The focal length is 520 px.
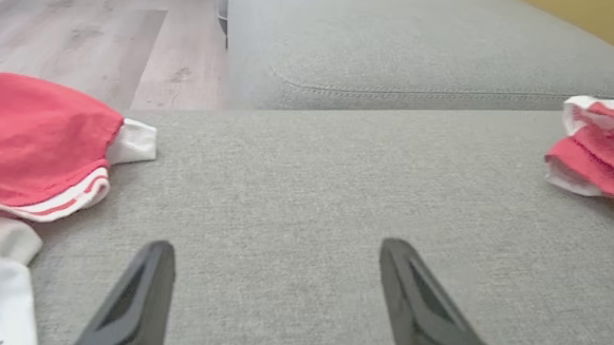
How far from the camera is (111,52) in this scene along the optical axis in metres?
1.70

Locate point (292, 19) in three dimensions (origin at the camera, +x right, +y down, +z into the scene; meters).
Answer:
(-0.022, -0.218, 0.758)

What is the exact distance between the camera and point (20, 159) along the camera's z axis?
240 millimetres

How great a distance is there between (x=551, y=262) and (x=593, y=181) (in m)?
0.07

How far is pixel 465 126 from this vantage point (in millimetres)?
391

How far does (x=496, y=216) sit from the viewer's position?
268mm

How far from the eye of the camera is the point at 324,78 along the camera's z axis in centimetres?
59.3

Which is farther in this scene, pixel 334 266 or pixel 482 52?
pixel 482 52

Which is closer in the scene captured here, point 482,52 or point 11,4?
point 482,52

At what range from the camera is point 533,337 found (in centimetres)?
19.8

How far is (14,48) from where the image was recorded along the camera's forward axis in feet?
5.46

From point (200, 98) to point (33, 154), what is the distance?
1189 mm

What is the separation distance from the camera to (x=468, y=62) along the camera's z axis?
0.64 meters

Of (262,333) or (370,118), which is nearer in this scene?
(262,333)

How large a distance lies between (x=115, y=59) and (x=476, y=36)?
125.9 cm

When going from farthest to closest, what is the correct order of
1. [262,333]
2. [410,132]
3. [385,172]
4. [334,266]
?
1. [410,132]
2. [385,172]
3. [334,266]
4. [262,333]

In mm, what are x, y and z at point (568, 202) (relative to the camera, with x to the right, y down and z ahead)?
(141, 16, 286)

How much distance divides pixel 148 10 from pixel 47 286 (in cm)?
223.5

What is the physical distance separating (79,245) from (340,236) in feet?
0.39

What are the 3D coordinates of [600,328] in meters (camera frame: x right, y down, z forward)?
(0.116, 0.062, 0.205)

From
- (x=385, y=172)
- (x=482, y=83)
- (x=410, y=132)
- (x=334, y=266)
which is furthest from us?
(x=482, y=83)

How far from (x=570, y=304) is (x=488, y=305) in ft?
0.12

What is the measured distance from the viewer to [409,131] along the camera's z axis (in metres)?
0.37
